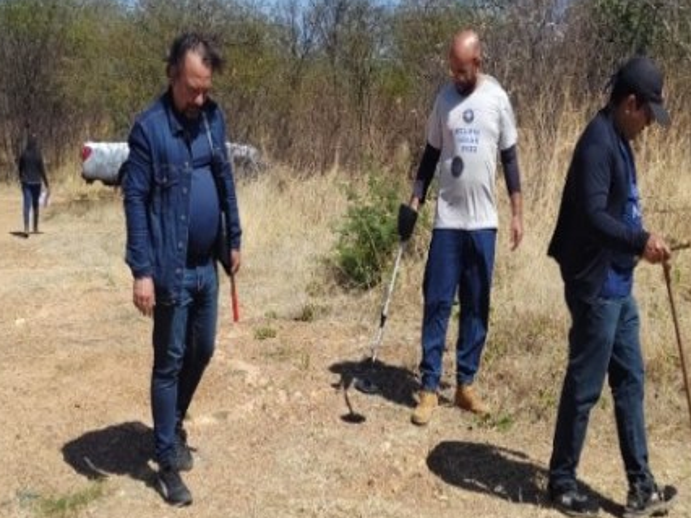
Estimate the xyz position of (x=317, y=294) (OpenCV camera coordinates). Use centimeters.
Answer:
(-24, 30, 762)

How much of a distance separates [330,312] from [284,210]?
427 cm

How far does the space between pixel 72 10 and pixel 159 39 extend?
655 centimetres

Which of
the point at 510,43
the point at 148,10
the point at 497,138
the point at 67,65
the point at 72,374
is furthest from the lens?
the point at 67,65

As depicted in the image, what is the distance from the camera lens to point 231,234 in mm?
4228

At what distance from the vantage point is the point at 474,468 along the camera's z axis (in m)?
4.37

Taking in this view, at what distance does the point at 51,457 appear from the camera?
4.66 meters

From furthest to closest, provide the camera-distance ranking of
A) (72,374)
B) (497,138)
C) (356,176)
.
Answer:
1. (356,176)
2. (72,374)
3. (497,138)

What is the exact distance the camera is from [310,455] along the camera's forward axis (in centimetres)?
450

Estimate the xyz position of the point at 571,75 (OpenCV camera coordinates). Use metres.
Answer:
(2.32, -1.88, 9.40)

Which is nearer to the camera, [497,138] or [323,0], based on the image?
[497,138]

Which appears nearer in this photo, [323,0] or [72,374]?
[72,374]

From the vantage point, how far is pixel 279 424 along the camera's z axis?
4.93 meters

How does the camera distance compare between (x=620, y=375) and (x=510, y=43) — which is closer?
(x=620, y=375)

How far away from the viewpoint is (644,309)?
19.6 feet

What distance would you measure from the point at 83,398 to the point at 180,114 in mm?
2240

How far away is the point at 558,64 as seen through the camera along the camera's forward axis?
9.49m

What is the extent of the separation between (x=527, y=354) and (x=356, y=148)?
24.6ft

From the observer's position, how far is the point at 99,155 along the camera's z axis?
18.7 metres

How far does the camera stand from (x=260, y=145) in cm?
1528

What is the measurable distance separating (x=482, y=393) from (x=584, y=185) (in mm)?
1951

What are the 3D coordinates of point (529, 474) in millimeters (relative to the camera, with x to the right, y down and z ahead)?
(877, 1028, 4296)

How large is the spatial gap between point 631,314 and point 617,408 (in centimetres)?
41
